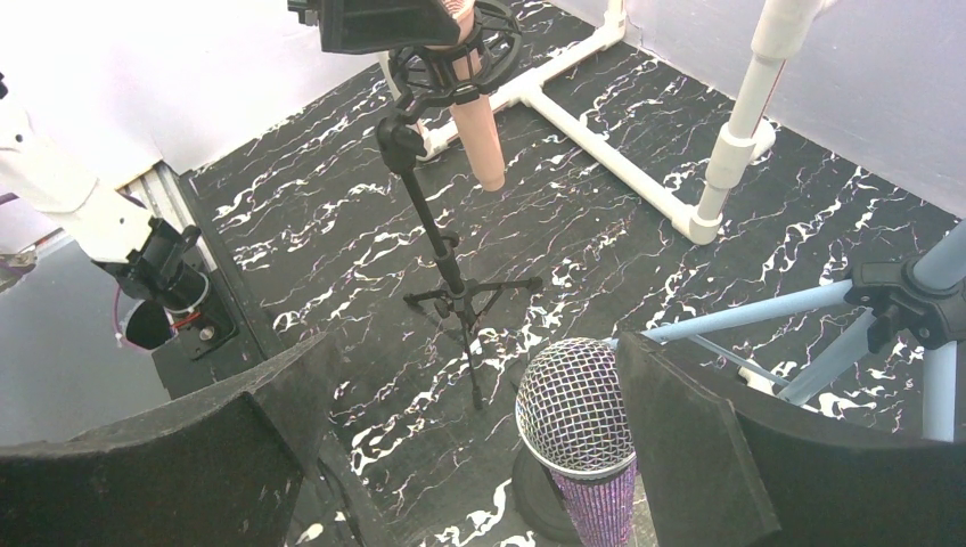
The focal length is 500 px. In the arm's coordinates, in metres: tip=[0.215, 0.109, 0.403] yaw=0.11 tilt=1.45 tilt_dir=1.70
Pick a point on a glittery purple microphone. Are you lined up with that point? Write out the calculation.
Glittery purple microphone: at (572, 418)
Where the gripper would land if it went straight down: (543, 514)
Offset right in the picture ≈ 0.027 m
Offset up in the picture ≈ -0.014 m, after correcting for the viewing angle (in raw pixels, the point is above the landing spot)
Picture right, in the arm's axes = (cos(yaw), sin(yaw)) = (cos(0.11), sin(0.11)) = (0.994, 0.110)
Picture up, in the arm's axes = (-sin(yaw), cos(yaw)) = (-0.110, 0.994)
Move = offset right × picture right + offset up × picture up = 0.027 × (0.994, 0.110) + (-0.014) × (-0.110, 0.994) = (0.028, -0.011) m
Goal = tip + move = (0.215, 0.109) + (0.028, -0.011) = (0.243, 0.098) m
Distance to move = √(0.028² + (-0.011)²) = 0.030 m
Lined up (within 0.02 m)? 0.030 ≥ 0.02, so no
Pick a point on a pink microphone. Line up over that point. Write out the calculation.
Pink microphone: at (474, 120)
Where the gripper would land if it went straight down: (543, 514)
Offset right in the picture ≈ -0.021 m
Offset up in the picture ≈ 0.246 m
Picture right, in the arm's axes = (cos(yaw), sin(yaw)) = (cos(0.11), sin(0.11)) = (0.994, 0.110)
Picture up, in the arm's axes = (-sin(yaw), cos(yaw)) = (-0.110, 0.994)
Move = offset right × picture right + offset up × picture up = -0.021 × (0.994, 0.110) + 0.246 × (-0.110, 0.994) = (-0.048, 0.242) m
Goal = tip + move = (0.215, 0.109) + (-0.048, 0.242) = (0.167, 0.351) m
Distance to move = √((-0.048)² + 0.242²) = 0.247 m
Lined up already (within 0.02 m)? 0.247 ≥ 0.02, so no
